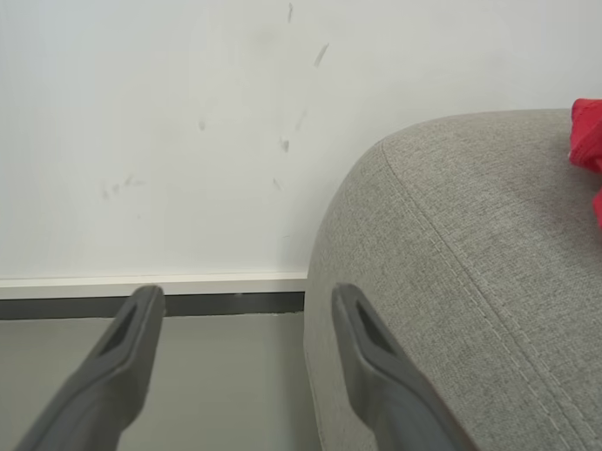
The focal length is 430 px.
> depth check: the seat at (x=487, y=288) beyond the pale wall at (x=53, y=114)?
no
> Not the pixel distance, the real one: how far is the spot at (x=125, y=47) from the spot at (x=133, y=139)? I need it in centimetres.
8.9cm
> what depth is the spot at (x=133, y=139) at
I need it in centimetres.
45.2cm
